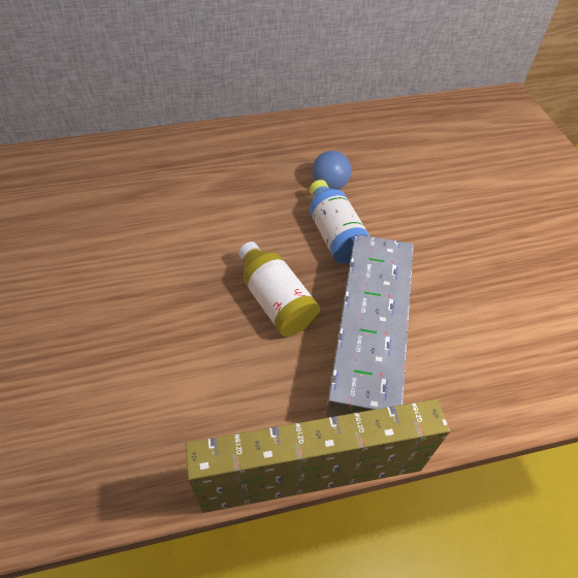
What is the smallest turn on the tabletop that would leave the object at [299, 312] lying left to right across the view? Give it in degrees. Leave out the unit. 58
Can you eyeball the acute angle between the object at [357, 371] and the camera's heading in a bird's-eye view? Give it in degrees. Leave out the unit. 9
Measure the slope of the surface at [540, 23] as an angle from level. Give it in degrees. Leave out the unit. 90
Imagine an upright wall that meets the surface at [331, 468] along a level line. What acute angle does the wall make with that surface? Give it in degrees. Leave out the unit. 0
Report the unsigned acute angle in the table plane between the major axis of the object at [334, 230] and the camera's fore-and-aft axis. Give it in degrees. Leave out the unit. 21
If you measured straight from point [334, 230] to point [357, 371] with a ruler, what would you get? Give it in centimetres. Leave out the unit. 24.0
